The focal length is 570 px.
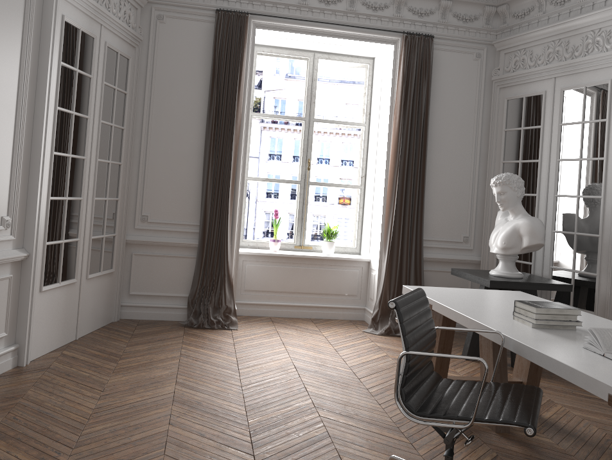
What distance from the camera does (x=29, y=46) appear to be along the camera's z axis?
3.75 metres

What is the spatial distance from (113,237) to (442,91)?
12.2ft

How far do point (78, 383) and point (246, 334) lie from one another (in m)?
1.87

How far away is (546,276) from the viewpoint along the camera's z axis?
5418 mm

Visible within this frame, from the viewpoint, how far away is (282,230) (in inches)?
372

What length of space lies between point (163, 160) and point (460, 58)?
3.35 metres

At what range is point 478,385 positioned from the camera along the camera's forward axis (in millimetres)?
2616

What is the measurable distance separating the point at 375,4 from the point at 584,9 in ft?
6.54

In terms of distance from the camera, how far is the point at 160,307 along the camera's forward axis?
567cm

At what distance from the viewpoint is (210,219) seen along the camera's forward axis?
18.5 feet

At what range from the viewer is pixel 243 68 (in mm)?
5578

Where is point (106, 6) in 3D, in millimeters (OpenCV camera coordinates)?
(-1687, -1879, 4643)

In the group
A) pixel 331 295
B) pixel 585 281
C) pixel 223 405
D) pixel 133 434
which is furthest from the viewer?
pixel 331 295

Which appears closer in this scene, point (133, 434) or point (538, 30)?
point (133, 434)

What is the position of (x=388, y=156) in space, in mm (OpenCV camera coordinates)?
(878, -784, 5990)

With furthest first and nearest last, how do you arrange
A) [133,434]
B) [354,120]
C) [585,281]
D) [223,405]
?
[354,120] → [585,281] → [223,405] → [133,434]

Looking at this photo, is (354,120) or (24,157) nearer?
(24,157)

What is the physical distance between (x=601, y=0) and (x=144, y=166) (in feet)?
14.8

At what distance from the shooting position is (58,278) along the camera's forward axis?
4391 millimetres

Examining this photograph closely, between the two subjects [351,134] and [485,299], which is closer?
[485,299]

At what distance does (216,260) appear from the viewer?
5.64 m

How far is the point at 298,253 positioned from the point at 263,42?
7.84ft

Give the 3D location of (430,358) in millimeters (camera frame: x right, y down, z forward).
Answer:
(583, 598, 2721)
